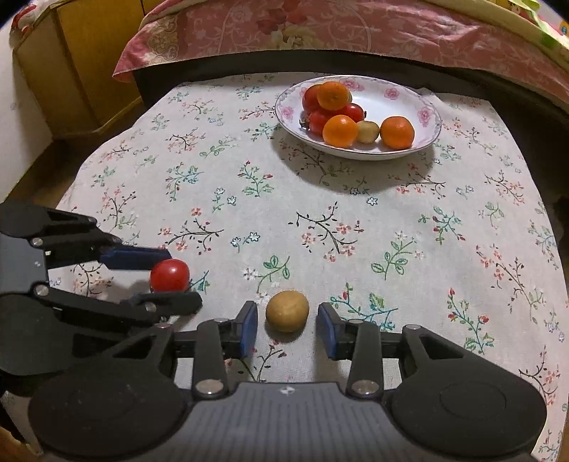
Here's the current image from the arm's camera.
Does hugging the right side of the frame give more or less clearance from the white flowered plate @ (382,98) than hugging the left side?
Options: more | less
less
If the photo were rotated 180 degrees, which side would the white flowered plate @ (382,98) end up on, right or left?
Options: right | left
left
